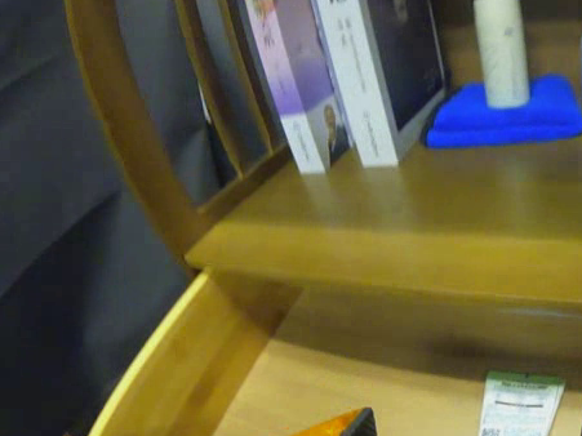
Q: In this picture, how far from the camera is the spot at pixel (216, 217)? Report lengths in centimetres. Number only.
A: 36.7
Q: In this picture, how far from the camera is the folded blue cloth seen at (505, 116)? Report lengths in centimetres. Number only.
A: 30.5
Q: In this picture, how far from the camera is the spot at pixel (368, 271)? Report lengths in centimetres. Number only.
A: 23.5
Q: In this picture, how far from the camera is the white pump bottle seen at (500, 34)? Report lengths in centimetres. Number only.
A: 30.8
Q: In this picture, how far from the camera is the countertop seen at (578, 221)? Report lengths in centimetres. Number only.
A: 19.6
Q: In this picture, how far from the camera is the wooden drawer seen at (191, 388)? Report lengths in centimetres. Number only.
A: 31.2
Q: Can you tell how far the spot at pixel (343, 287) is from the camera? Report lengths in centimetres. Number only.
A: 23.9
